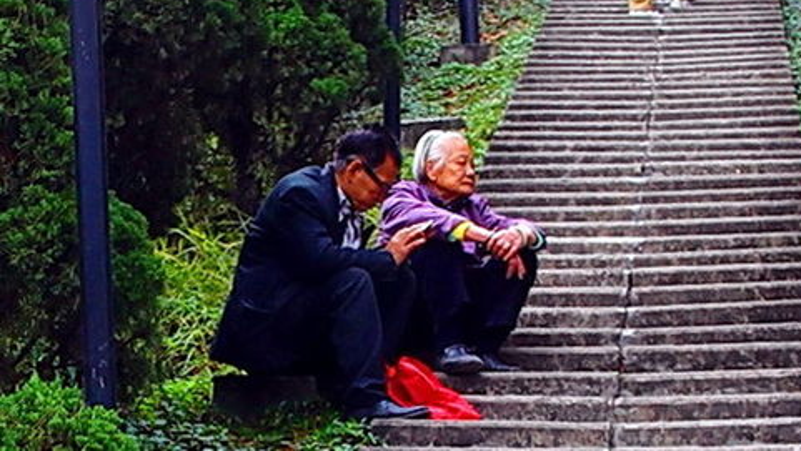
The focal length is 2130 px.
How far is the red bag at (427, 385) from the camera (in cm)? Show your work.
Endpoints: (402, 356), (475, 420)
Actual size ≈ 39.2 cm
Size in pixels = √((475 - 402)² + (420 - 356)²) = 97 px
Distance from the camera = focal length × actual size / size in pixels = 2130 × 39.2 / 97 = 860.8 cm
